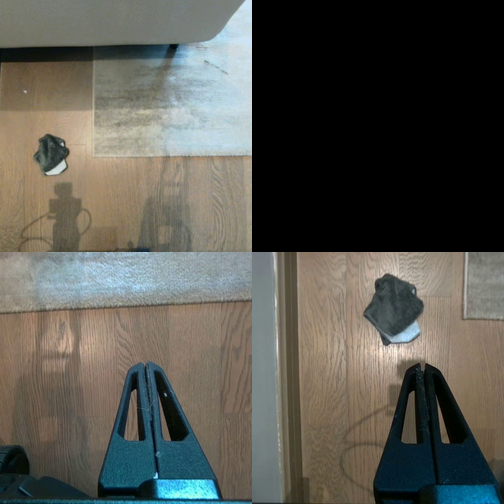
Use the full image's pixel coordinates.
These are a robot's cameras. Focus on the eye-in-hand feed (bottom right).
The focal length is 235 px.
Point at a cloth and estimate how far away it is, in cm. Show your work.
Position in the image: (394, 307)
Endpoints: (383, 344), (407, 281)
Span in the image = sqrt((407 - 383)^2 + (344 - 281)^2) = 67 px
True span ≈ 15.3 cm
Depth = focal length * true span / span in the image = 235 * 15.3 / 67 = 53.7 cm
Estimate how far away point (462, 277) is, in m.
0.556
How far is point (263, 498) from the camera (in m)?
0.475
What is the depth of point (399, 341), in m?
0.552
